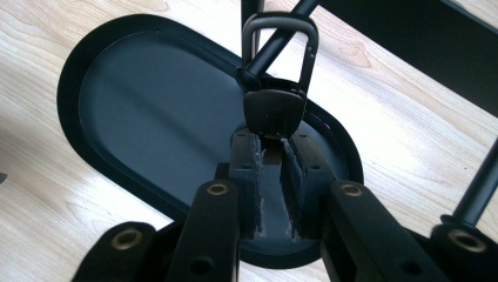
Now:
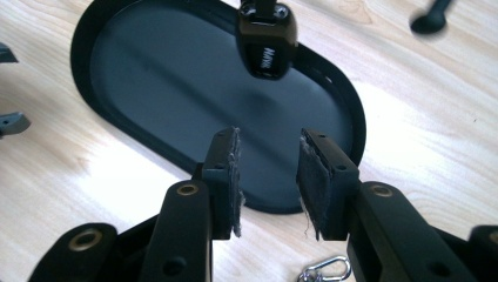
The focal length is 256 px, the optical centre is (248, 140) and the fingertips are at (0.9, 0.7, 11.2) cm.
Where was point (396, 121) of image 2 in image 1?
[390, 167]
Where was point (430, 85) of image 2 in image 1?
[424, 132]
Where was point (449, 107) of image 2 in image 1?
[441, 154]
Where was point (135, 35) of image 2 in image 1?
[127, 72]
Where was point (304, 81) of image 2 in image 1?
[304, 128]
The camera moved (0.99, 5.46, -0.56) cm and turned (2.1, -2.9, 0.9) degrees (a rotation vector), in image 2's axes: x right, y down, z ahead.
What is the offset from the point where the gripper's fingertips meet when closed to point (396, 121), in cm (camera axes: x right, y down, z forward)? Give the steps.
Match in image 1: (390, 167)
Lens distortion: small
With the camera's turn undone = (390, 167) rotated by (-2.1, 2.9, -0.9) degrees = (409, 175)
Disparity in y = 175 - 121 = 54 px
Pixels from centre = 175 - 140 = 35 px
Depth = (focal length * move down - pixels from centre * move ahead) / disparity = (256 * 5.46 - 35 * (-0.56)) / 54 = (1397.76 - (-19.6)) / 54 = 1417.36 / 54 = 26.2 cm
Right of the camera = (x - centre x) * depth / focal length = (396 - 248) * 26.2 / 256 = 15.1 cm
Down from the camera = (y - centre y) * depth / focal length = (121 - 140) * 26.2 / 256 = -1.9 cm
From the fingertips = (right, down, depth) - fingertips = (15.1, -1.9, 26.2) - (0.9, 0.7, 11.2) = (14.2, -2.6, 15.0) cm
Between the fingers? no
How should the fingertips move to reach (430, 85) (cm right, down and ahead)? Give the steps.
Match in image 1: (424, 132)
Lens distortion: small
With the camera's turn undone = (424, 132) rotated by (-2.1, 2.9, -0.9) degrees = (444, 138)
Disparity in y = 138 - 85 = 53 px
Pixels from centre = 138 - 140 = -2 px
Depth = (focal length * move down - pixels from centre * move ahead) / disparity = (256 * 5.46 - (-2) * (-0.56)) / 53 = (1397.76 - 1.12) / 53 = 1396.64 / 53 = 26.4 cm
Right of the camera: about 19.0 cm
Down from the camera: about -5.8 cm
From the fingertips = (right, down, depth) - fingertips = (19.0, -5.8, 26.4) - (0.9, 0.7, 11.2) = (18.1, -6.5, 15.2) cm
Between the fingers? no
